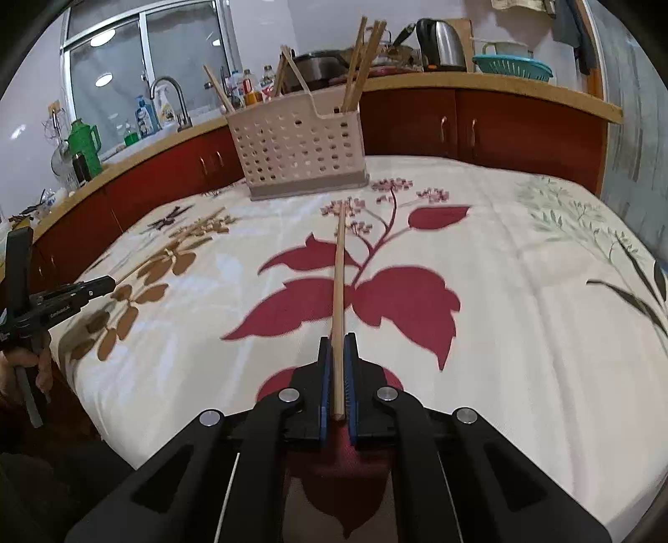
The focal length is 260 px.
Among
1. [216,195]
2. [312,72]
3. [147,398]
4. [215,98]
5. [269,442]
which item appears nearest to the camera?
[269,442]

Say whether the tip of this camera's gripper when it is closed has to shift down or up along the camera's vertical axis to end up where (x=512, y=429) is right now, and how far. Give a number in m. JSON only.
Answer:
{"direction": "down", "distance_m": 0.032}

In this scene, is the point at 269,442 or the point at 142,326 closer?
the point at 269,442

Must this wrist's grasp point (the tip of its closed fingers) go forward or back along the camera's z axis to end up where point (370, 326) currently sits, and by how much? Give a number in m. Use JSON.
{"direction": "forward", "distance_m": 0.023}

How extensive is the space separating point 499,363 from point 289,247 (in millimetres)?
200

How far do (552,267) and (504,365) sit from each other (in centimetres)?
11.4

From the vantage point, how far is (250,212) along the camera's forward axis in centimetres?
33.7

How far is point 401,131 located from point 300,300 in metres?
0.65

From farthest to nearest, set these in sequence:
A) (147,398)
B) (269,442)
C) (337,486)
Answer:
(147,398) → (337,486) → (269,442)

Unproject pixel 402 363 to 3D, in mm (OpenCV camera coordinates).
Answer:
(35, 43, 128)

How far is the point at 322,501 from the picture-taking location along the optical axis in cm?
7.8

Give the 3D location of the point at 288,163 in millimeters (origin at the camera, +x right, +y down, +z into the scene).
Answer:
(-65, -162, 322)

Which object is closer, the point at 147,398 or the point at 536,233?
the point at 147,398

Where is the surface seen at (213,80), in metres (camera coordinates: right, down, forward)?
(-0.188, -0.309, 0.268)

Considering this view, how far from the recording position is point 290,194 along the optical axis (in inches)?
13.82

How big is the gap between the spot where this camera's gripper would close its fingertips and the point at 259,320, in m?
0.07

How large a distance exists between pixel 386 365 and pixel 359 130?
28.9 centimetres

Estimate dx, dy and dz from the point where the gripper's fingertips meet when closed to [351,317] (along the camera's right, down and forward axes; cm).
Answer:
(0.9, -1.4, 3.1)

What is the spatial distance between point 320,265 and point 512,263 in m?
0.16

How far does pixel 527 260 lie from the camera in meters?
0.17

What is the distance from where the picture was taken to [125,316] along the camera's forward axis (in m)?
0.20

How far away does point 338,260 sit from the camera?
19.4 centimetres

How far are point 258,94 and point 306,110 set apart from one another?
1.15 m

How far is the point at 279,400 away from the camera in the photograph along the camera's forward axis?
71mm

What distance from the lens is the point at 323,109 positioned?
1.014 feet

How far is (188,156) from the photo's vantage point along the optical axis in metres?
0.70

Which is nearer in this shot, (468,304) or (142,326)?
(468,304)
